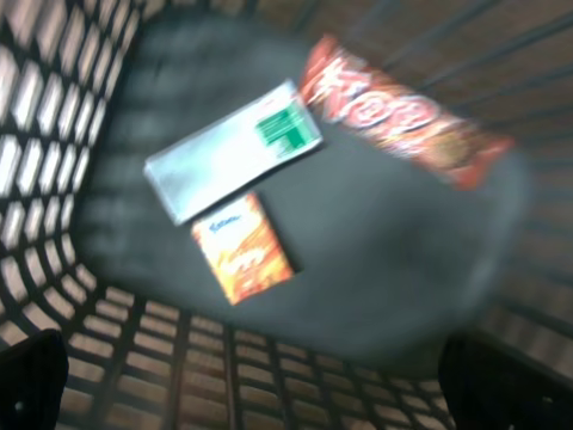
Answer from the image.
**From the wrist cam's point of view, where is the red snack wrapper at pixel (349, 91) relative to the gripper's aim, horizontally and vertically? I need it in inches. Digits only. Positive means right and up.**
(3.0, 1.1)

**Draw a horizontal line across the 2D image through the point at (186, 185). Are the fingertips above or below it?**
below

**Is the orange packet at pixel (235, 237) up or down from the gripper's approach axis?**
down

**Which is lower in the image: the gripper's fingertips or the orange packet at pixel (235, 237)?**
the gripper's fingertips

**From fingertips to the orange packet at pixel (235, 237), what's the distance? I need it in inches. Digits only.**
8.1

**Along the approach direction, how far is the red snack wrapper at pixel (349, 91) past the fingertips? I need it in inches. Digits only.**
9.4

